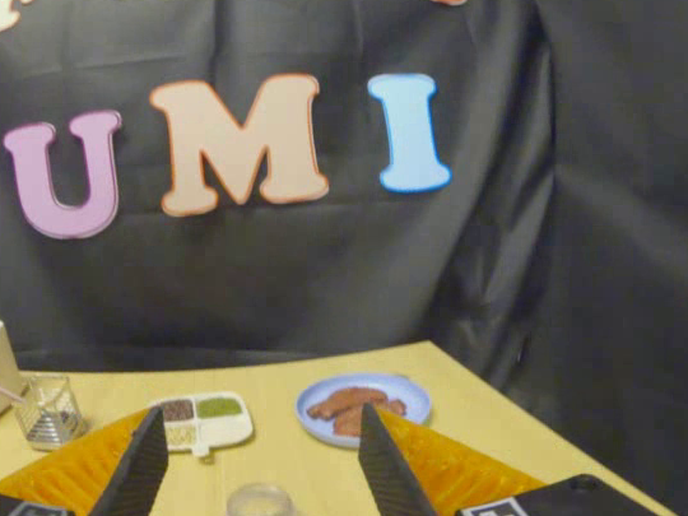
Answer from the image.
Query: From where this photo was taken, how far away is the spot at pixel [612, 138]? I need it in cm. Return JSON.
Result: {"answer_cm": 80.5}
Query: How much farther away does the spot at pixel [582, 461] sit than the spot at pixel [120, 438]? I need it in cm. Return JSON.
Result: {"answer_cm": 29.1}
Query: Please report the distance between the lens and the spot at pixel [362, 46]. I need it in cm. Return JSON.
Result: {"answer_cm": 86.3}
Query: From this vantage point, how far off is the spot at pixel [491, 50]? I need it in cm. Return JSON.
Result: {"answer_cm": 90.8}
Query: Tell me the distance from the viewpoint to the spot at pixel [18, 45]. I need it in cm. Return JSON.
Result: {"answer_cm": 71.3}
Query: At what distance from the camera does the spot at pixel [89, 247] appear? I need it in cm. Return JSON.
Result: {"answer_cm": 82.2}
